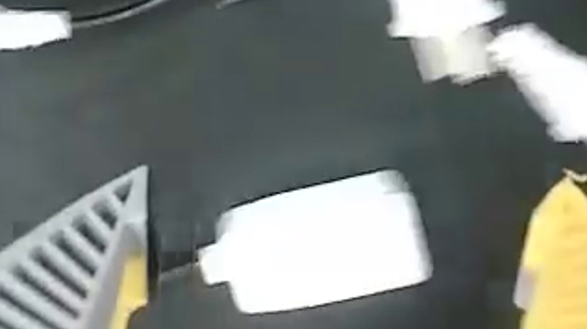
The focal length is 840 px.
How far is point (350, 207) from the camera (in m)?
0.242
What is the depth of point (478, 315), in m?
0.265
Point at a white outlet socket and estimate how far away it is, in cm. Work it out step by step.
Location: (317, 246)
Edge pixels: (203, 271), (420, 223)
Size in the image = sqrt((420 - 203)^2 + (271 - 223)^2) = 222 px
Physical size: about 6.8 cm
Depth = focal length * physical size / size in the image = 840 * 6.8 / 222 = 25.7 cm
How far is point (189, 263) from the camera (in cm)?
25.9
